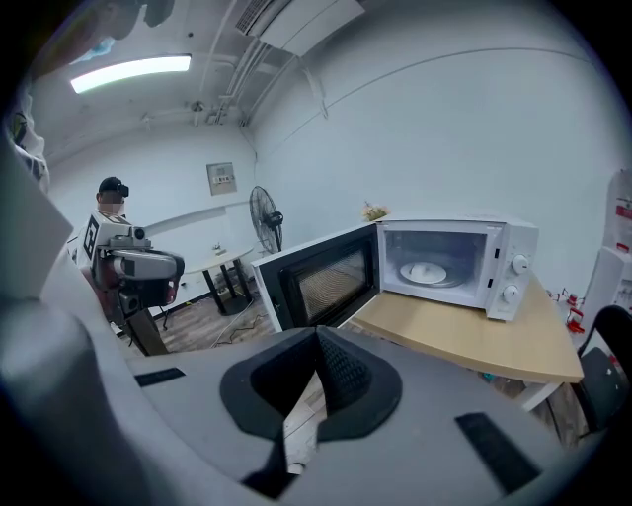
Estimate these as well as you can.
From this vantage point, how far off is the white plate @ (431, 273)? Its depth is about 0.41 m.
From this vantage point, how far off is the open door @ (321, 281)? Its depth is about 0.32 m.
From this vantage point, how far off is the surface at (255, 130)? Its depth is about 2.24 m.
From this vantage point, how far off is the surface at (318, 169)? Its depth is about 1.56 m.
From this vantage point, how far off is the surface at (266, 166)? Its depth is about 2.30 m.
